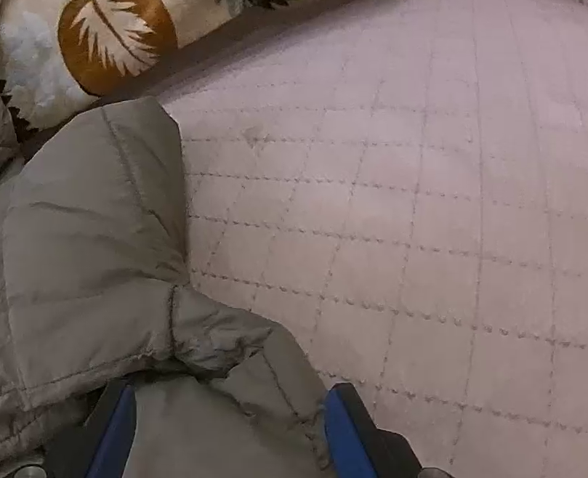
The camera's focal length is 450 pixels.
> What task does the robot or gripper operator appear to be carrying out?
Handling or folding clothing
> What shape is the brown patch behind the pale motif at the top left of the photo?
Rounded, roughly oval
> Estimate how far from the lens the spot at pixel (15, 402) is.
~14.6 cm.
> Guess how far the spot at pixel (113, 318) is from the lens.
~16.1 cm.
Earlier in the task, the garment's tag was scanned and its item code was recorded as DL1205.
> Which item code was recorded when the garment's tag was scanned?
DL1205
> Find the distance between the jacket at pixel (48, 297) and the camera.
~16.7 cm.
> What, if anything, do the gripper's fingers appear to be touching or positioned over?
The grey-brown padded garment
